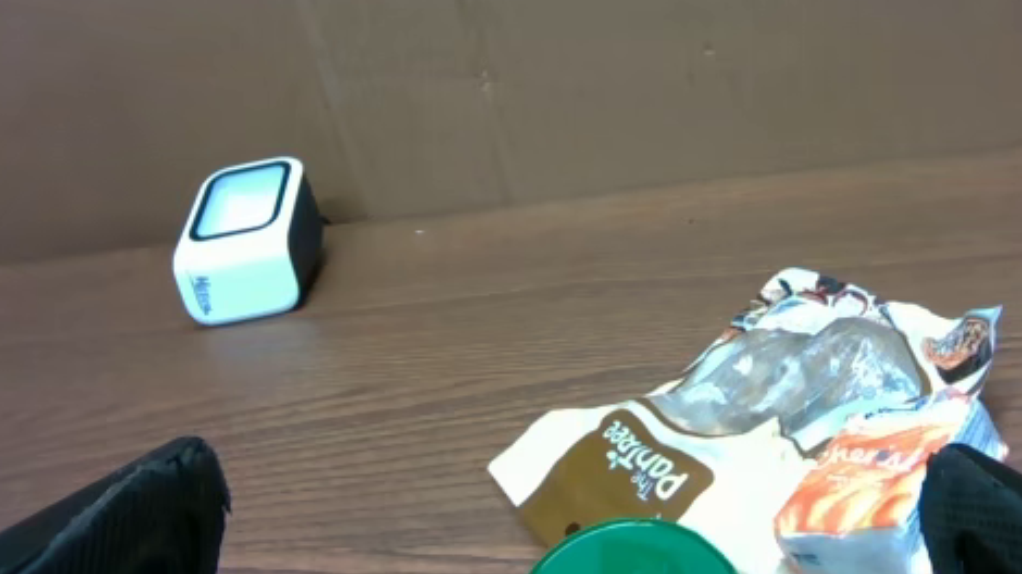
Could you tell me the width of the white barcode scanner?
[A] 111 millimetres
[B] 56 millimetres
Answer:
[A] 111 millimetres
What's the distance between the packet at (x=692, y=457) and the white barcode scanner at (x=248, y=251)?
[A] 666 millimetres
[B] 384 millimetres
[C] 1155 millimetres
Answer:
[B] 384 millimetres
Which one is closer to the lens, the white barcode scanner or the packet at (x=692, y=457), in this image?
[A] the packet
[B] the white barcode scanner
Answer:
[A] the packet
